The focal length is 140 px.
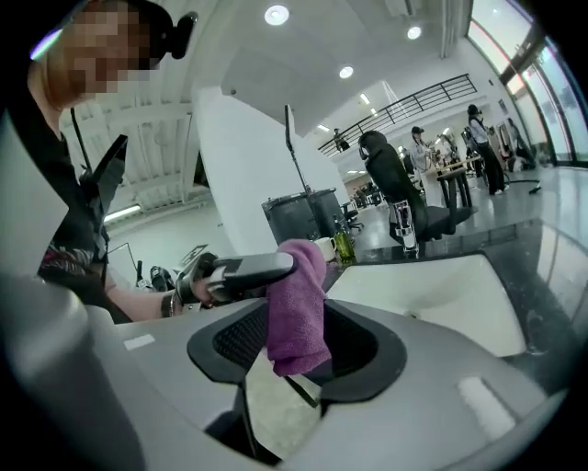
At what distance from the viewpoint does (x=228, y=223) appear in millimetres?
1004

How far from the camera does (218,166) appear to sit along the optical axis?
1.021 meters

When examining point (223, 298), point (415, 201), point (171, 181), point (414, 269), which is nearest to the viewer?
point (223, 298)

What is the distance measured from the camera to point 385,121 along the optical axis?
4007 millimetres

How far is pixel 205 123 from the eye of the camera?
3.056ft

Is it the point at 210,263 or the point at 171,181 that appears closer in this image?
the point at 210,263

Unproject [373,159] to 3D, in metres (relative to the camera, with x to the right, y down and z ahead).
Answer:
(0.541, -0.494, 0.817)

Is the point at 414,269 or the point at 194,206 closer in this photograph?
the point at 414,269

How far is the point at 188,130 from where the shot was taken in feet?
4.322

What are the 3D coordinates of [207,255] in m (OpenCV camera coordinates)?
(-0.122, 0.033, 0.175)

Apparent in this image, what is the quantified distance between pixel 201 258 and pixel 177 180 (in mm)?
3189

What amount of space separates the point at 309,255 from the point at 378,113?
689.5 centimetres

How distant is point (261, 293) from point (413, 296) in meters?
0.467

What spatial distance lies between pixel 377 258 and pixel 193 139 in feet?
8.096

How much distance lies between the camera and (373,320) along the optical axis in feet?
0.211

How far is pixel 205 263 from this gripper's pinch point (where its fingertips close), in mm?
127

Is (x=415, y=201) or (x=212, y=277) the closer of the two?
(x=212, y=277)

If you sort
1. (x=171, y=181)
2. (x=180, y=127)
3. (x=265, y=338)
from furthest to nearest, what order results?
(x=171, y=181) → (x=180, y=127) → (x=265, y=338)

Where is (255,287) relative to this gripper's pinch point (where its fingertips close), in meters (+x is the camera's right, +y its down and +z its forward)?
(-0.037, 0.010, 0.043)

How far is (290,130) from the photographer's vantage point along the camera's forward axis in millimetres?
1066

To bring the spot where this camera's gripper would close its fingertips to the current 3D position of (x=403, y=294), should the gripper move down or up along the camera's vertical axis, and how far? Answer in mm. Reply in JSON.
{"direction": "down", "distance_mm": 149}

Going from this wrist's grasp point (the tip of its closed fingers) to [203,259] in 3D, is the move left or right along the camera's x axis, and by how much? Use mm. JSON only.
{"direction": "left", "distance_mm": 116}

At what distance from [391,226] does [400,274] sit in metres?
0.738

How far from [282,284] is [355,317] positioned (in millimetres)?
93

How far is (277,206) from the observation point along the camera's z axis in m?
1.358

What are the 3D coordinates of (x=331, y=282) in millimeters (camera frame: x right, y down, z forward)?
(120, 167, 432)

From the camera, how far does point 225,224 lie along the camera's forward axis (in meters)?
1.022
